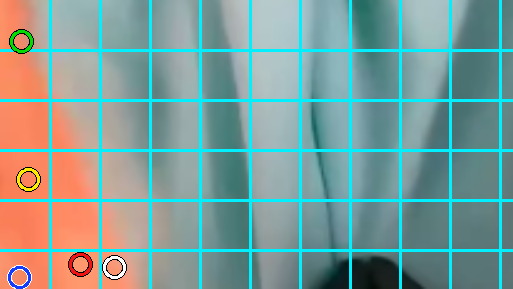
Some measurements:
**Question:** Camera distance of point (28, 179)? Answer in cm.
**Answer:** That's 20.7 centimeters.

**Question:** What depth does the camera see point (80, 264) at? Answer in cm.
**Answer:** Point (80, 264) sits about 19.2 centimeters away.

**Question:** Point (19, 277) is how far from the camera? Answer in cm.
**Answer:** I'd estimate 21.2 centimeters.

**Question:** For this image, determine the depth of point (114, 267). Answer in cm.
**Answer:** That's 18.3 centimeters.

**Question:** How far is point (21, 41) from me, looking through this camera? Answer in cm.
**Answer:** Approximately 20.8 centimeters.

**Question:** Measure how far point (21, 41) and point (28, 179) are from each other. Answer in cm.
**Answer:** Approximately 5.2 centimeters.

